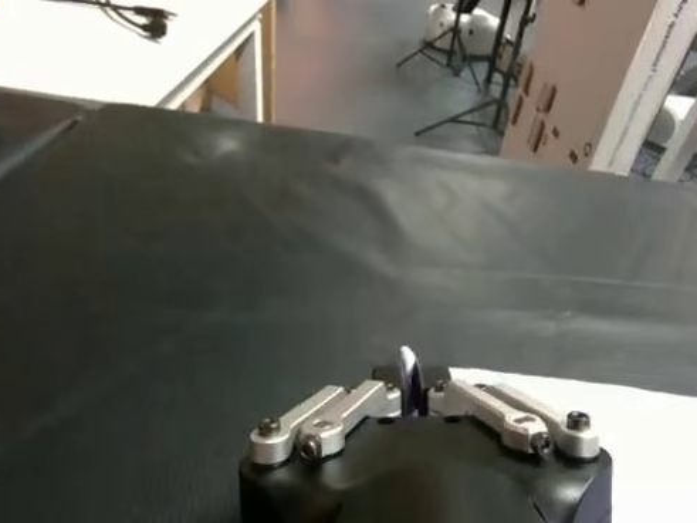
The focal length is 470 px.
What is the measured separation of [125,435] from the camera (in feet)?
0.641

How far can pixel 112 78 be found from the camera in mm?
471

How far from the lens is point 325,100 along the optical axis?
264.7cm

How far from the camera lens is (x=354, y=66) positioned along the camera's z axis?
309.7cm

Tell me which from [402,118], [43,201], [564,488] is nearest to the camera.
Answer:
[564,488]

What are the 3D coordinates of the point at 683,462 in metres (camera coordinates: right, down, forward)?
(0.151, 0.090, 0.194)

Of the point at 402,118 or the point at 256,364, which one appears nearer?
the point at 256,364

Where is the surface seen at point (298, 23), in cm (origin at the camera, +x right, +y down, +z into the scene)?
(-38.4, -188.2, 373.2)

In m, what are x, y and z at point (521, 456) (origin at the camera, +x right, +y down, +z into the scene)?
(0.057, 0.064, 0.148)

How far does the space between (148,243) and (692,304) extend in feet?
1.113

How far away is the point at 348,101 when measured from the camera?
265.9 centimetres

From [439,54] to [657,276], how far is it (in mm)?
3529

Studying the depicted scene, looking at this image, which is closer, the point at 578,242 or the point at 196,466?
the point at 196,466

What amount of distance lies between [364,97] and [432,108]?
402 millimetres

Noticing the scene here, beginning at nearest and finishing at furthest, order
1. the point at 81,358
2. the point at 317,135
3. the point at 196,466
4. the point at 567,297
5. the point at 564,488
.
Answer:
the point at 564,488
the point at 196,466
the point at 81,358
the point at 567,297
the point at 317,135

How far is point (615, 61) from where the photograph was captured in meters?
1.041

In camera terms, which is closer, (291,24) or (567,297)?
(567,297)

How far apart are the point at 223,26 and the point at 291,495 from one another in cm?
68.5

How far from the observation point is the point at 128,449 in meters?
0.191

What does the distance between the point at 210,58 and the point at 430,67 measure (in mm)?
2911

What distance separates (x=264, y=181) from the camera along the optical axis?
0.345 metres

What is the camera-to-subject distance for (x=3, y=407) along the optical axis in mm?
203

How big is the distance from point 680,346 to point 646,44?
0.976m
